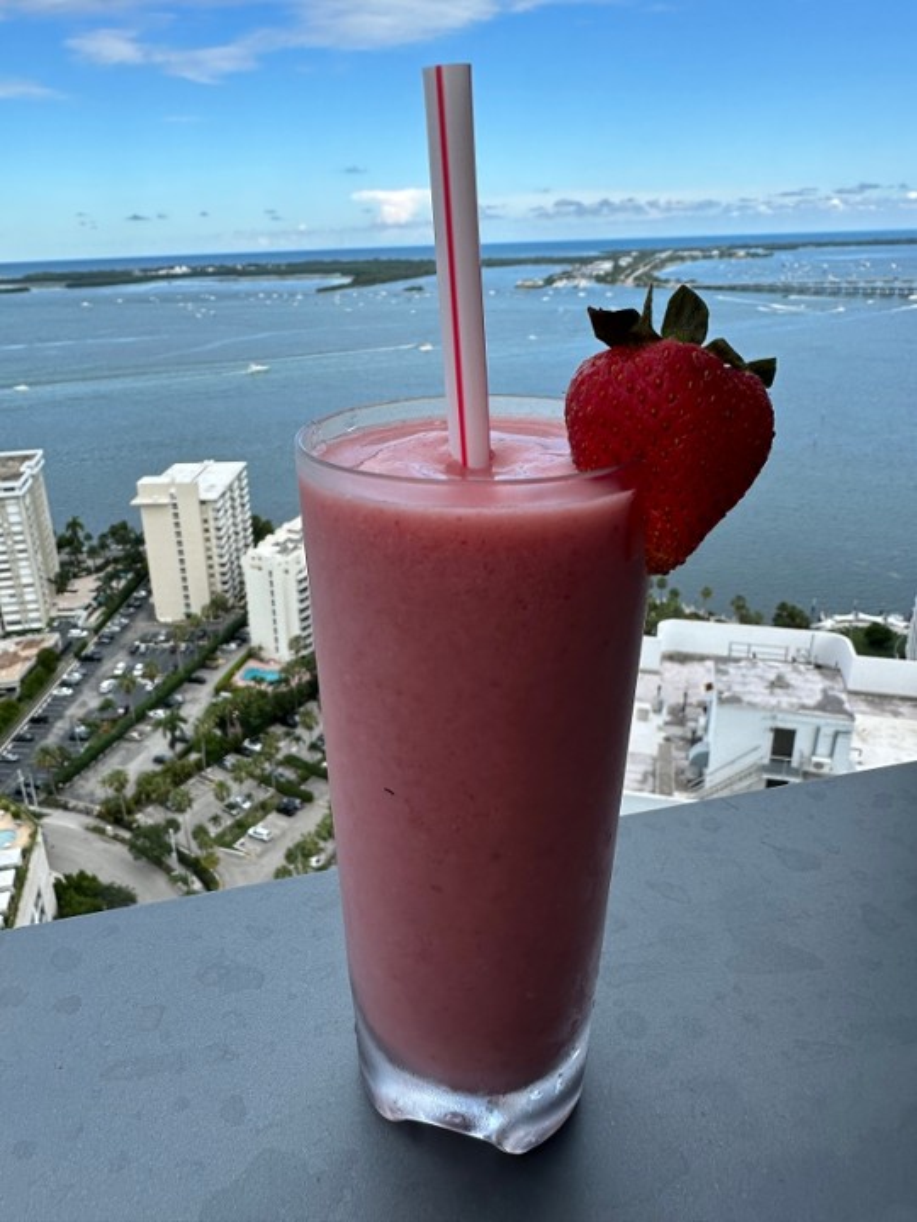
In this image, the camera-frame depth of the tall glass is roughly 25.9 cm.
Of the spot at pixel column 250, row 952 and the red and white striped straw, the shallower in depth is the red and white striped straw.
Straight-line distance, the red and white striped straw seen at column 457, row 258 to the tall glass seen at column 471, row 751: 10.0 cm.
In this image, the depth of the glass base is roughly 30.5 cm.
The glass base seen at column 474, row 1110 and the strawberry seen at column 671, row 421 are 17.4 cm apart.
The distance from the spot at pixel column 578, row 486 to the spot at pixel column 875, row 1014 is 17.9 cm.
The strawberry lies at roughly 24.3 cm from the camera.
